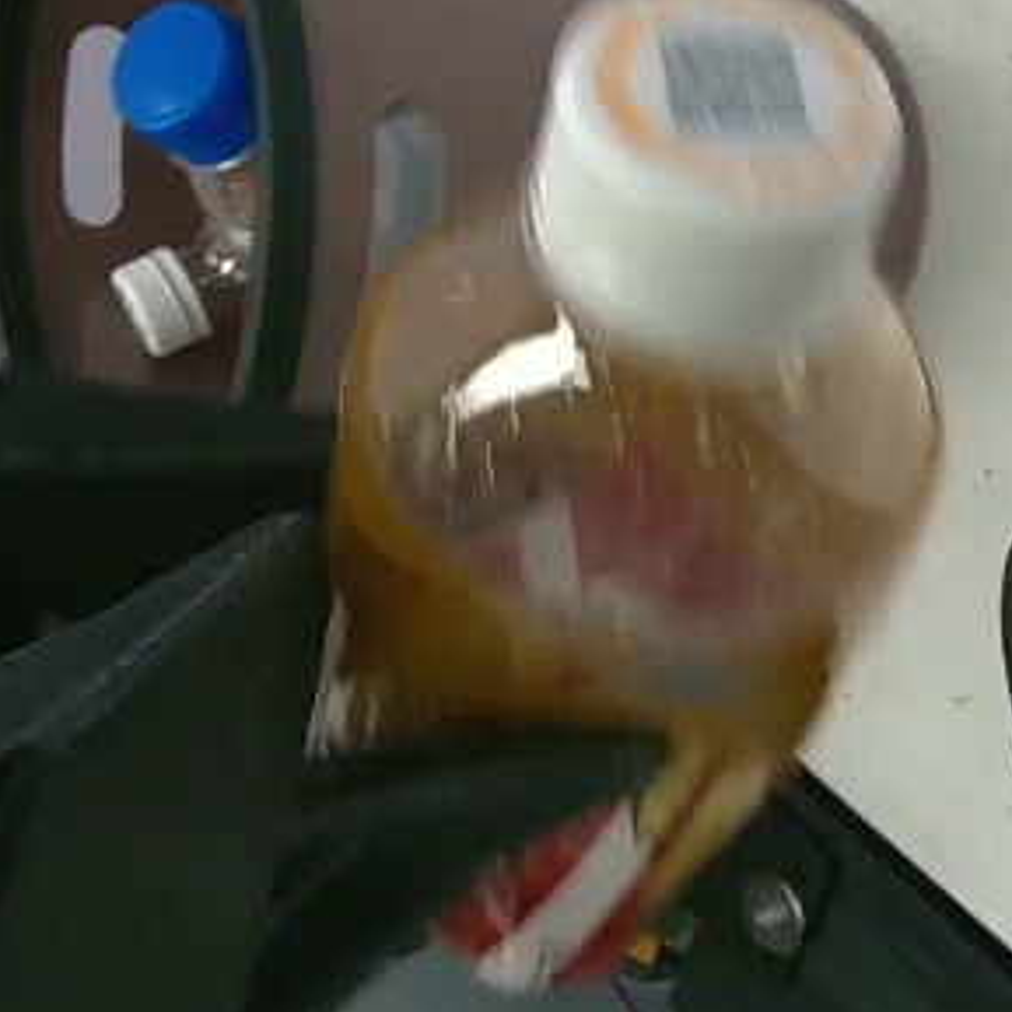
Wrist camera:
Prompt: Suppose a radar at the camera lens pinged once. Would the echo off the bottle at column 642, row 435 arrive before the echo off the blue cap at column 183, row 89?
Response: yes

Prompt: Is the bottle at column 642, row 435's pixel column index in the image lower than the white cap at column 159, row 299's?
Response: no

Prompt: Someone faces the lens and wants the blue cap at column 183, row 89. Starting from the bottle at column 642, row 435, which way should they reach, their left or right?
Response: right

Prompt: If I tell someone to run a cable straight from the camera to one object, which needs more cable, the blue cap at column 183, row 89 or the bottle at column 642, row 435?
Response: the blue cap

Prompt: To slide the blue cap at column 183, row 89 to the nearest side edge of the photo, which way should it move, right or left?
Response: left

